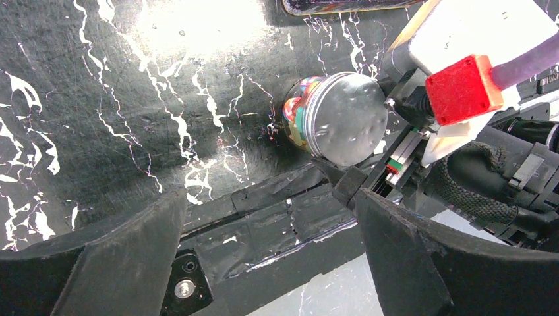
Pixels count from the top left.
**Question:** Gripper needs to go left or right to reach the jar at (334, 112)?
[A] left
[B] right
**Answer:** B

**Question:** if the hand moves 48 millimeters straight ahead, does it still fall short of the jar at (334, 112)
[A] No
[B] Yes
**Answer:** B

